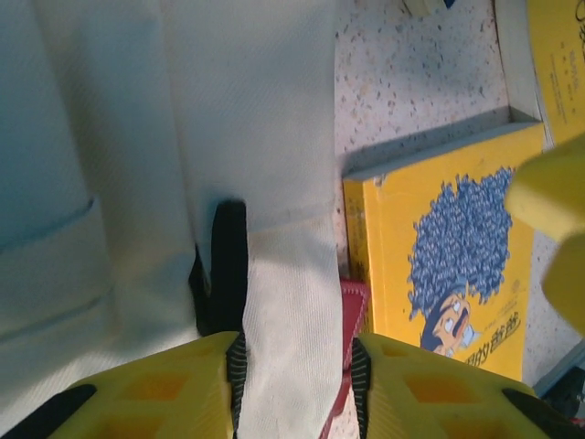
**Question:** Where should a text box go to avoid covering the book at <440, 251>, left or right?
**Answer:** left

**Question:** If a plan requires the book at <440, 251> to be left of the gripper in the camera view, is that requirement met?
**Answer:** no

